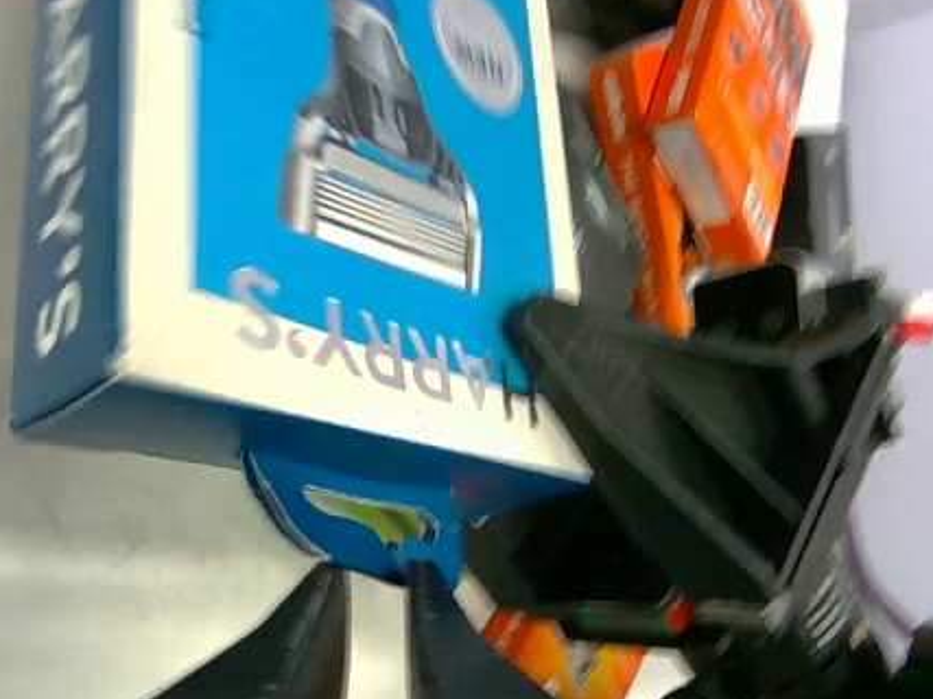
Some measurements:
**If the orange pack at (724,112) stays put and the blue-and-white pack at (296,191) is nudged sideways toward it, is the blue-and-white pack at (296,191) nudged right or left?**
right

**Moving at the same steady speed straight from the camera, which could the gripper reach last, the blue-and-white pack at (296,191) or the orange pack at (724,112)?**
the orange pack

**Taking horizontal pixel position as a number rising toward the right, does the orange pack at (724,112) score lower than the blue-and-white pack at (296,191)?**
no

